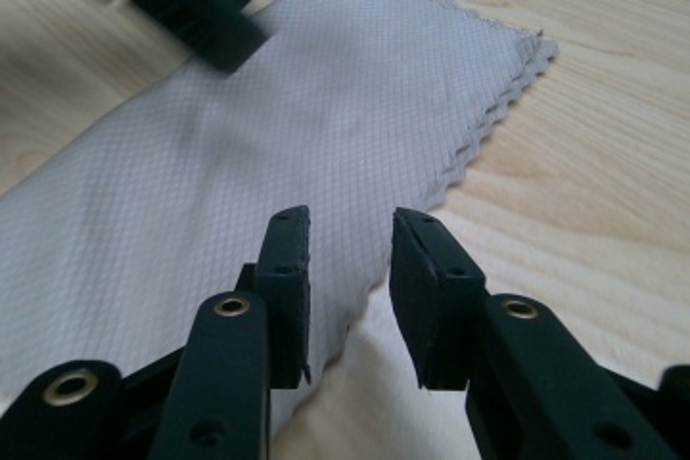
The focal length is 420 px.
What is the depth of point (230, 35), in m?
0.13
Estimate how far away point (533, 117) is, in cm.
17.6
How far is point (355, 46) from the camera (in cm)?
19.9
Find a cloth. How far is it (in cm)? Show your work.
Position in the image: (342, 129)
Opposite edges: (12, 394), (509, 29)
Size in the image = √((509 − 12)² + (394 − 29)²) = 617 px
Actual size ≈ 25.2 cm
Distance from the camera = focal length × actual size ÷ size in the image = 420 × 25.2 ÷ 617 = 17.2 cm
